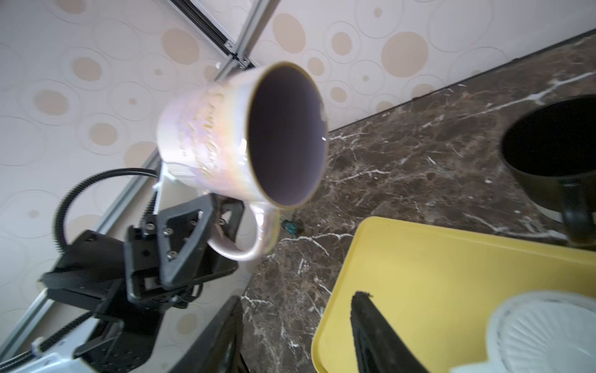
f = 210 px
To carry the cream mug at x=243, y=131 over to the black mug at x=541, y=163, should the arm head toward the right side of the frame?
Yes.
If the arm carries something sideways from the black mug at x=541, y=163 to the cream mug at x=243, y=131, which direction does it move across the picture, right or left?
Left.
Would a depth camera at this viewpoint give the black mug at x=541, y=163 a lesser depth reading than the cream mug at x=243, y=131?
No.
